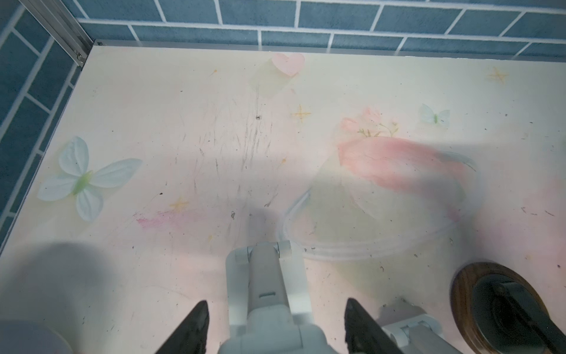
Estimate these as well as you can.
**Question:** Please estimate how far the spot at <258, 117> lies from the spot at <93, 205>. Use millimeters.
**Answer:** Approximately 231 millimeters

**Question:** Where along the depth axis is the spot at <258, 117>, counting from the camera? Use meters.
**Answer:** Approximately 0.284 meters

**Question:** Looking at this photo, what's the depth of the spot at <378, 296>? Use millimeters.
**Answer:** Approximately 209 millimeters

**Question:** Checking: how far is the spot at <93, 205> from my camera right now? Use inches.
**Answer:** Approximately 9.4 inches

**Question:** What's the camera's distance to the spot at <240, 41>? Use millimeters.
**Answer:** Approximately 356 millimeters

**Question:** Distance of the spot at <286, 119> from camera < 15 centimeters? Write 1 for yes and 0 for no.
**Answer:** 0

